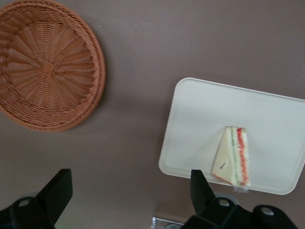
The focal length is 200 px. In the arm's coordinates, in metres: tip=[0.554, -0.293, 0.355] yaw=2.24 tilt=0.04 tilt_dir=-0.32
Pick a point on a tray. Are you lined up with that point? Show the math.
Tray: pixel (198, 119)
Going straight down, the gripper lands at: (147, 101)
Error right in the image ≈ 0.131 m
Error up in the image ≈ -0.049 m
Image right, in the arm's axes = (cos(yaw), sin(yaw)) = (cos(2.24), sin(2.24)) = (-0.620, 0.784)
Image up, in the arm's axes = (-sin(yaw), cos(yaw)) = (-0.784, -0.620)
Move = error right · image right + error up · image up = 0.131 · (-0.620, 0.784) + (-0.049) · (-0.784, -0.620) = (-0.043, 0.133) m
New position = tip + move = (0.554, -0.293) + (-0.043, 0.133) = (0.511, -0.160) m
Length of the move = √((-0.043)² + 0.133²) = 0.140 m
Lined up (within 0.02 m)? 0.140 ≥ 0.02, so no
